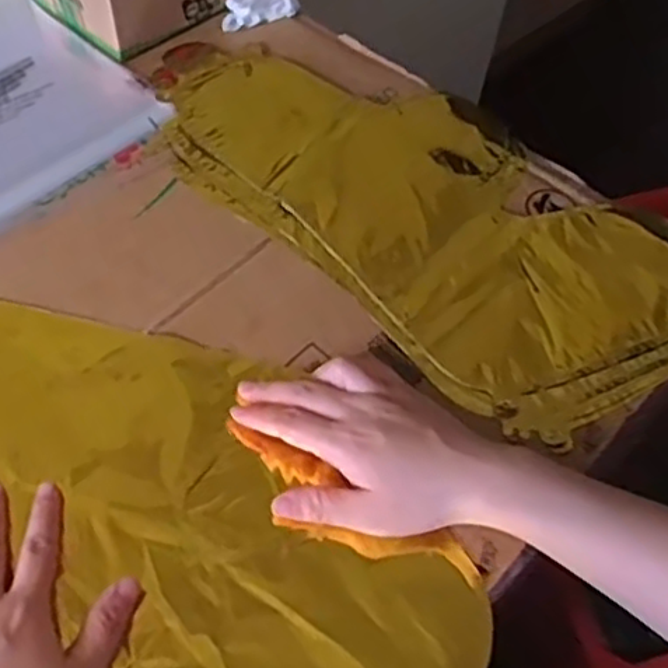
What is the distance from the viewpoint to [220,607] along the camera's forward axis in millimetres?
443

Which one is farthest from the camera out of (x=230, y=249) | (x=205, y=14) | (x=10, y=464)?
(x=205, y=14)

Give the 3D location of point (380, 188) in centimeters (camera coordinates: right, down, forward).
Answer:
(3.2, -10.2, 58.7)

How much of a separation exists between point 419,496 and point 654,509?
0.394 feet

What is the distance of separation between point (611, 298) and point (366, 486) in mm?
228

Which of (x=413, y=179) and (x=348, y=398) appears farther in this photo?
(x=413, y=179)

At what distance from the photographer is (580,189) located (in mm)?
629

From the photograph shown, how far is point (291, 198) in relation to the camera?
587 mm

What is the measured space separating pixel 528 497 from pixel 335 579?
0.109 meters

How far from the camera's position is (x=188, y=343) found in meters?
0.525

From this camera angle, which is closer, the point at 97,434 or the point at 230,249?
the point at 97,434

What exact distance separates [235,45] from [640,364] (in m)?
0.406

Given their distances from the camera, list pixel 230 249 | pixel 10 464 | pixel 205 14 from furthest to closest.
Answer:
pixel 205 14 → pixel 230 249 → pixel 10 464

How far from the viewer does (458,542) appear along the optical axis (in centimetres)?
47.7

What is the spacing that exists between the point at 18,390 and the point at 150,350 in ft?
0.263

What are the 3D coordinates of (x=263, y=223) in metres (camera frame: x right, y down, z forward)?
(-0.049, -0.077, 0.580)

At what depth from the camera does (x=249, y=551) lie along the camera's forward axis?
1.505 ft

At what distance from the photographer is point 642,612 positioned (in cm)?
45.8

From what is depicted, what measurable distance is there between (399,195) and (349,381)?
0.163 meters

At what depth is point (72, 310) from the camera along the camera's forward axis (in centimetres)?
53.1

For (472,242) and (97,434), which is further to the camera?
(472,242)

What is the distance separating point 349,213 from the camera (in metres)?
0.579

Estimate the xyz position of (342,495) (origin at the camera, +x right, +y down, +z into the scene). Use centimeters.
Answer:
(0.4, 8.5, 45.8)
